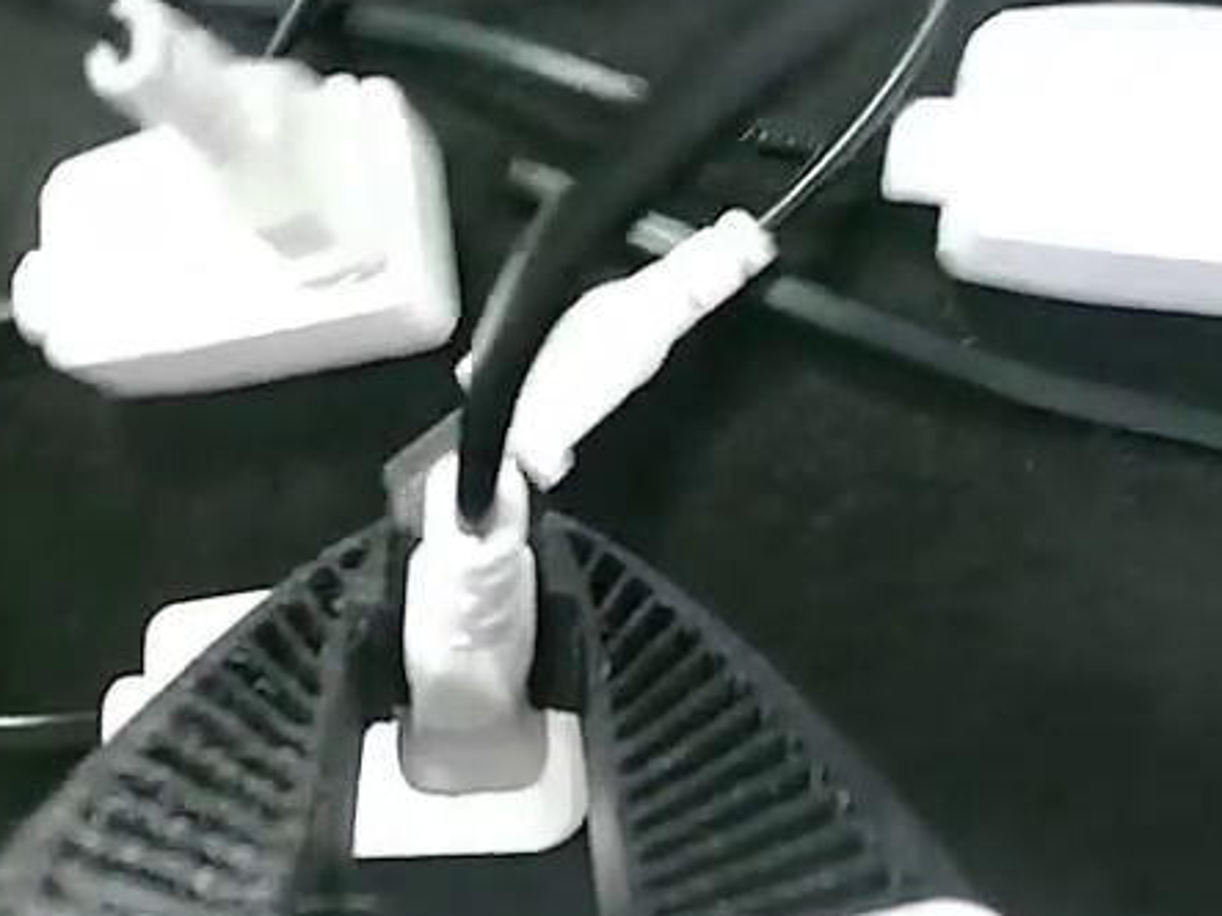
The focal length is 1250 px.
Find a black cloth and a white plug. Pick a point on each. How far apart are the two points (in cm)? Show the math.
Black cloth: at (1154, 674), depth ≈ 13.9 cm
White plug: at (1179, 158), depth ≈ 13.5 cm
Difference across the image ≈ 5.6 cm
Depth difference = 13.9 − 13.5 = 0.4 cm
Straight-line distance = √(difference across the image² + depth difference²) = √(5.6² + 0.4²) = 5.6 cm
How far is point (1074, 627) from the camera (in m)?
0.142
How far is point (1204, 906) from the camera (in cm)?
13.4
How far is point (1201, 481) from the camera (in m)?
0.142
